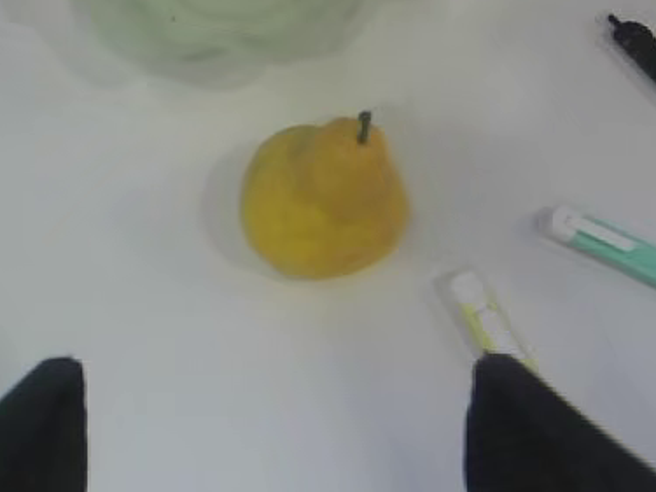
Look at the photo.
**Question:** How far off is the pear from whoever took this picture? (in inches)
**Answer:** The camera is 13.9 inches from the pear.

**Question:** Tell me which way, left or right, the TCP should go for the pear.
**Answer:** Going by the photo, right.

